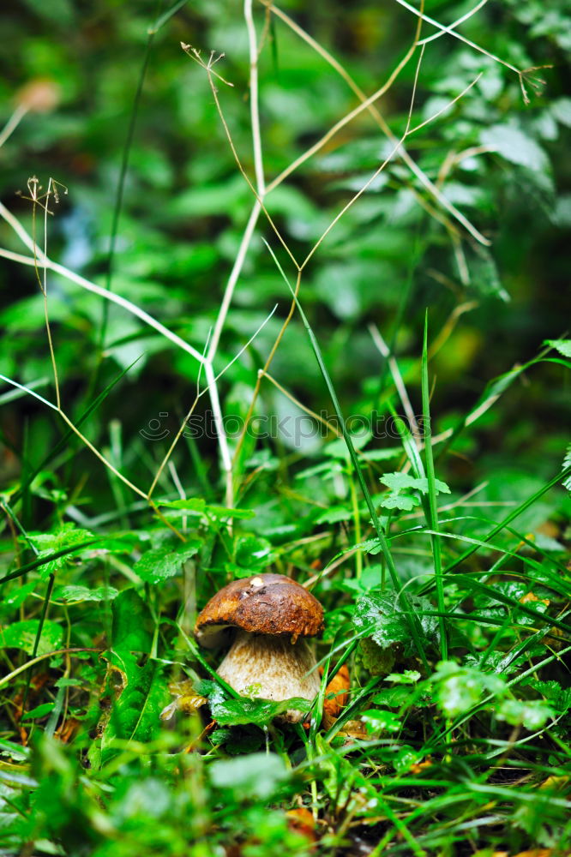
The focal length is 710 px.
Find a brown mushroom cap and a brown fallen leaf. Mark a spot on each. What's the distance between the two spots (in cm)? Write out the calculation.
Brown mushroom cap: at (260, 610), depth ≈ 41.6 cm
Brown fallen leaf: at (336, 692), depth ≈ 42.8 cm
Offset across the image ≈ 6.9 cm
Depth offset = 42.8 − 41.6 = 1.2 cm
Straight-line distance = √(offset across the image² + depth offset²) = √(6.9² + 1.2²) = 7.0 cm
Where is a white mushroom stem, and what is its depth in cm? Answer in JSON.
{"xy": [272, 669], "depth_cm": 43.0}
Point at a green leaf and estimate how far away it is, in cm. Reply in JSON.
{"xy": [135, 704], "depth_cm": 41.7}
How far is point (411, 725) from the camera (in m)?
0.41
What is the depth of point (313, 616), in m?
0.43
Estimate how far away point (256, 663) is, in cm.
43.3
